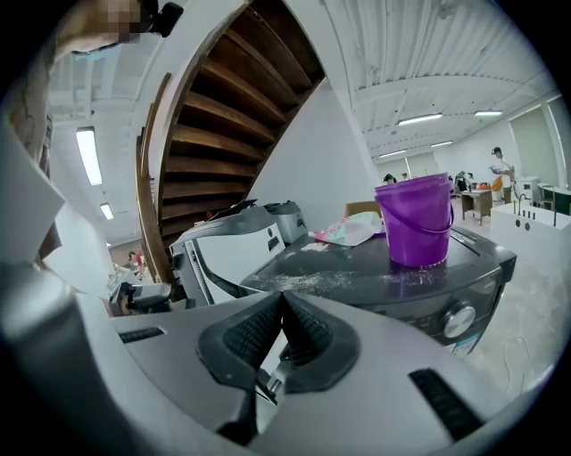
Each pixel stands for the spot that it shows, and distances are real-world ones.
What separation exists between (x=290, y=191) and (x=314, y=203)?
0.341 metres

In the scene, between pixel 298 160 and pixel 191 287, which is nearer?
pixel 191 287

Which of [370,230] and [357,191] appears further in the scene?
[357,191]

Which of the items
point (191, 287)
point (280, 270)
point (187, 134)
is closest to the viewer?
point (280, 270)

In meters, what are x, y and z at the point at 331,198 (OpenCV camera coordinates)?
(0.514, -0.314, 1.438)

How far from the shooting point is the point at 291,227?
4.201 feet

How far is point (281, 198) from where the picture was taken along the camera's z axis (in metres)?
1.709

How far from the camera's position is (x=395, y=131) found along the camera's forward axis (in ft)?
8.084

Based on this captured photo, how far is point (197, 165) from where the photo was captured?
3.642 feet

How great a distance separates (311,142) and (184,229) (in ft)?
6.108

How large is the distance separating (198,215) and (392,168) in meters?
5.487

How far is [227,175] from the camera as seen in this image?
1.459 metres

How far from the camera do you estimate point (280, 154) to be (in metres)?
1.579

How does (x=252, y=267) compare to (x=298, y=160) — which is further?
(x=298, y=160)

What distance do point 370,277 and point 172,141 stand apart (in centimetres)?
136.7

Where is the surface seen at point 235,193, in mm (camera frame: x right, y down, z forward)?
(-732, -483, 1890)

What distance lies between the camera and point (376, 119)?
2.133m

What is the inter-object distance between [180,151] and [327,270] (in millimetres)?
1419

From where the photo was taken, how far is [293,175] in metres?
1.568

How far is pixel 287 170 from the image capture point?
1.586 metres

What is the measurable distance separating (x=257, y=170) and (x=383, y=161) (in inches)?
173.86

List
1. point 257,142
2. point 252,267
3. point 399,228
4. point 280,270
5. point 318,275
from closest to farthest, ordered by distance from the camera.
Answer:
point 399,228 → point 318,275 → point 280,270 → point 252,267 → point 257,142

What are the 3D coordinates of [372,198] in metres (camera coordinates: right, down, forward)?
(0.923, -0.298, 1.264)
